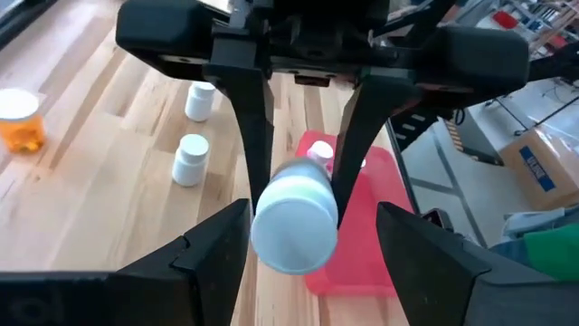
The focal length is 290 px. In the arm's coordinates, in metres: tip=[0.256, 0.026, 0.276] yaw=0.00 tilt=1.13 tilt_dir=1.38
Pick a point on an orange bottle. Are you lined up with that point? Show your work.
Orange bottle: at (19, 122)
Going straight down, the gripper lands at: (306, 231)
Gap right in the image ≈ -0.246 m
Gap up in the image ≈ 0.187 m
Image right, in the arm's axes = (cos(yaw), sin(yaw)) = (cos(0.00), sin(0.00)) = (1.000, 0.000)
Image up, in the arm's axes = (-sin(yaw), cos(yaw)) = (0.000, 1.000)
Move = gap right * image right + gap up * image up = -0.246 * (1.000, 0.000) + 0.187 * (0.000, 1.000) = (-0.246, 0.187) m
Target = tip + move = (0.256, 0.026) + (-0.246, 0.187) = (0.010, 0.213) m
Length of the move = sqrt((-0.246)^2 + 0.187^2) = 0.309 m
Lined up (within 0.02 m)? 0.309 >= 0.02, so no
